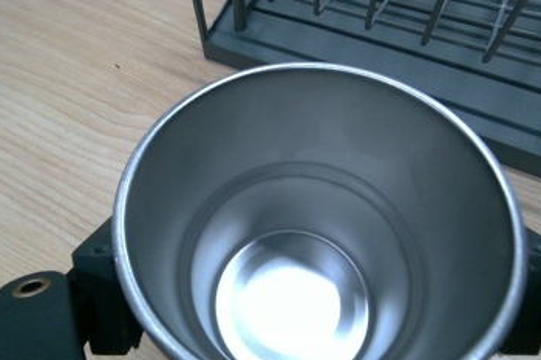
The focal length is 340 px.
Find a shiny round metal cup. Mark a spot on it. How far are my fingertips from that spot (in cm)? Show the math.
Where the fingertips would meet: pixel (298, 204), depth ≈ 11.2 cm
Shiny round metal cup: pixel (319, 224), depth ≈ 11.6 cm
Ahead = object depth − fingertip depth = 11.6 − 11.2 = 0.4 cm
Right of the fingertips ≈ 0.8 cm
Down from the fingertips ≈ 0.7 cm
Straight-line distance = √(ahead² + right² + down²) = √(0.4² + 0.8² + 0.7²) = 1.1 cm
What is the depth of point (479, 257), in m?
0.060
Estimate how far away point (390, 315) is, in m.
0.090
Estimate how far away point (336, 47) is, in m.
0.196
